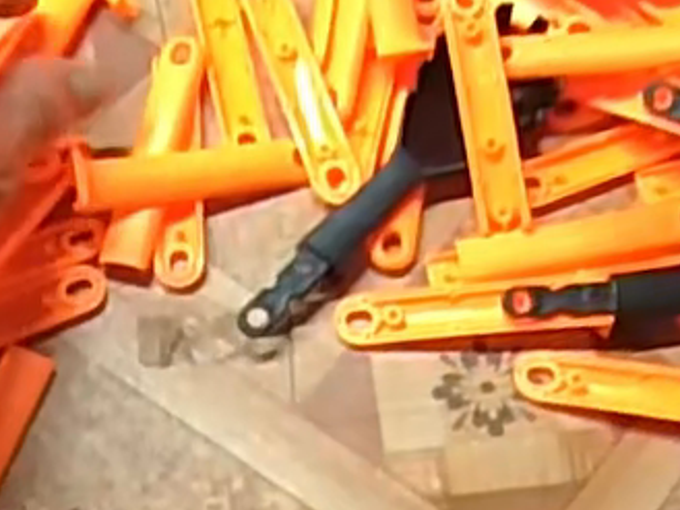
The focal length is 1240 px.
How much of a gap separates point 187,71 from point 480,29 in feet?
0.288

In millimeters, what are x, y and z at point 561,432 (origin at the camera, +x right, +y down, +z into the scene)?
(60, 49, 340)

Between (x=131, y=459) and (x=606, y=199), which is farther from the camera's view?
(x=606, y=199)

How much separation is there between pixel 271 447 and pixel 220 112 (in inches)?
4.09

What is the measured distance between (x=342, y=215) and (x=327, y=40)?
0.190 feet

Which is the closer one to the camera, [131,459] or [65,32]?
[131,459]

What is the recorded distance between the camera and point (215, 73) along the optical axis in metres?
0.378

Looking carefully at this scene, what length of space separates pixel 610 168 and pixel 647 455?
0.087 m

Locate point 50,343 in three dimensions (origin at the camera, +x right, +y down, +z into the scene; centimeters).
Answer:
(-8.0, 2.5, 34.2)

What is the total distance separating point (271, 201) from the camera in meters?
0.367

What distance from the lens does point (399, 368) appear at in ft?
1.135

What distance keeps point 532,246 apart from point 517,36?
0.066m

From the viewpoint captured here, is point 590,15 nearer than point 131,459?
No

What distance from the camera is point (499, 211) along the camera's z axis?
13.94 inches

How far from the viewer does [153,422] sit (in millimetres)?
336

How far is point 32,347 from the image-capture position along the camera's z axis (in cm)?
33.9

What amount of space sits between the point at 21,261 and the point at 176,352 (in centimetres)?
5.0

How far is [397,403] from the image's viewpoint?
34.2cm

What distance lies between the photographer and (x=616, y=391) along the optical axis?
340 millimetres

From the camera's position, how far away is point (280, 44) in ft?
1.233

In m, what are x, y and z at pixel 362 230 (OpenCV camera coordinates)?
(0.006, -0.007, 0.354)
